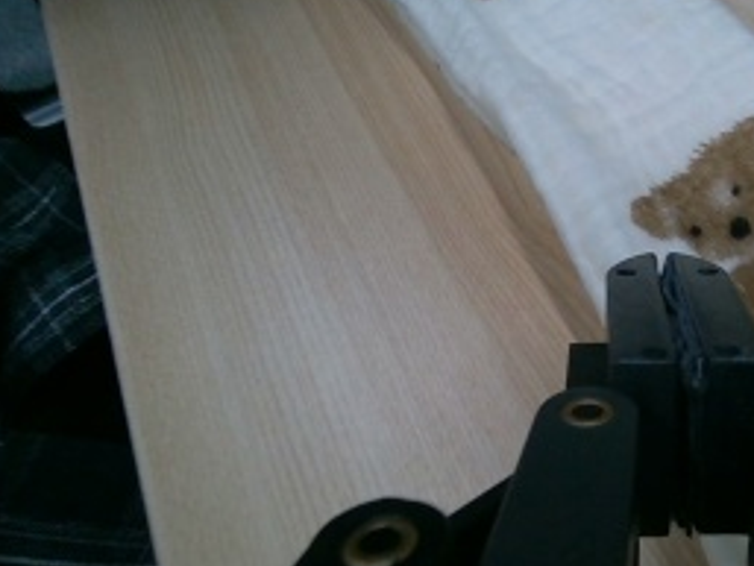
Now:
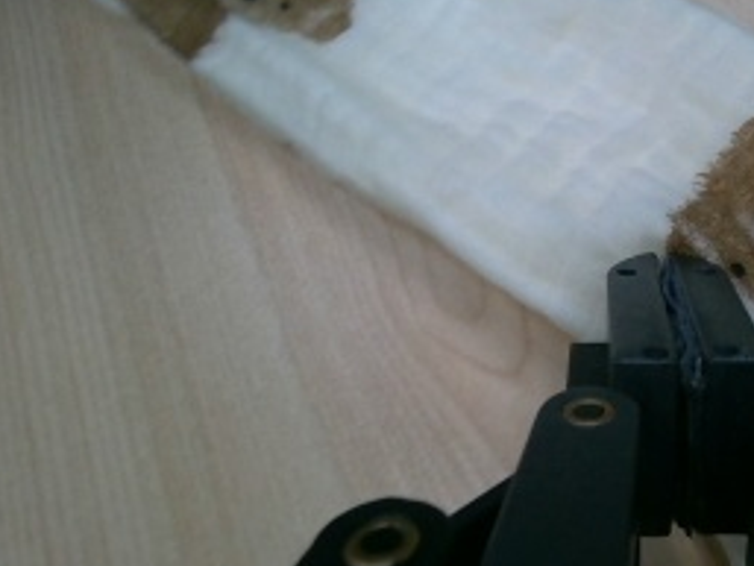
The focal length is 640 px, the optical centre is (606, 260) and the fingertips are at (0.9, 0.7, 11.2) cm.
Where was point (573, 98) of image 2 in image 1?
[634, 73]
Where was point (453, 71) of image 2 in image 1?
[562, 36]
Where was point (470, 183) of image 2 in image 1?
[542, 112]
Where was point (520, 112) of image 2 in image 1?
[594, 75]
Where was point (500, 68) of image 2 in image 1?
[594, 41]
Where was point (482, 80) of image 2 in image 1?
[579, 46]
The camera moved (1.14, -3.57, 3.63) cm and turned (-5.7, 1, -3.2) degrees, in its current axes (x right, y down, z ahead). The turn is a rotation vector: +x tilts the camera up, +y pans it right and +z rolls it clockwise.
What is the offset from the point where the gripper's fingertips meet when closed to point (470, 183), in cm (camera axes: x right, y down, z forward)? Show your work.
Same point in image 1: (542, 112)
Lens distortion: small
With the camera's turn undone = (542, 112) rotated by (5.7, -1, 3.2) degrees = (539, 39)
Parallax in y = 39 - 183 = -144 px
Pixels from centre = 39 - 260 = -221 px
Depth = (focal length * move down - pixels from centre * move ahead) / parallax = (640 * (-3.57) - (-221) * 3.63) / (-144) = (-2284.8 - (-802.23)) / (-144) = -1482.57 / (-144) = 10.3 cm
Right of the camera = (x - centre x) * depth / focal length = (470 - 606) * 10.3 / 640 = -2.2 cm
Down from the camera = (y - centre y) * depth / focal length = (183 - 260) * 10.3 / 640 = -1.2 cm
From the fingertips = (right, down, depth) - fingertips = (-2.2, -1.2, 10.3) - (0.9, 0.7, 11.2) = (-3.1, -1.9, -0.9) cm
Between the fingers? no
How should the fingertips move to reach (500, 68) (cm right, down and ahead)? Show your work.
Same point in image 1: (594, 41)
Lens distortion: small
With the camera's turn undone = (594, 41) rotated by (5.7, -1, 3.2) degrees = (597, -34)
Parallax in y = -34 - 68 = -102 px
Pixels from centre = -34 - 260 = -294 px
Depth = (focal length * move down - pixels from centre * move ahead) / parallax = (640 * (-3.57) - (-294) * 3.63) / (-102) = (-2284.8 - (-1067.22)) / (-102) = -1217.58 / (-102) = 11.9 cm
Right of the camera = (x - centre x) * depth / focal length = (500 - 606) * 11.9 / 640 = -2.0 cm
Down from the camera = (y - centre y) * depth / focal length = (68 - 260) * 11.9 / 640 = -3.6 cm
From the fingertips = (right, down, depth) - fingertips = (-2.0, -3.6, 11.9) - (0.9, 0.7, 11.2) = (-2.9, -4.3, 0.7) cm
Between the fingers? no
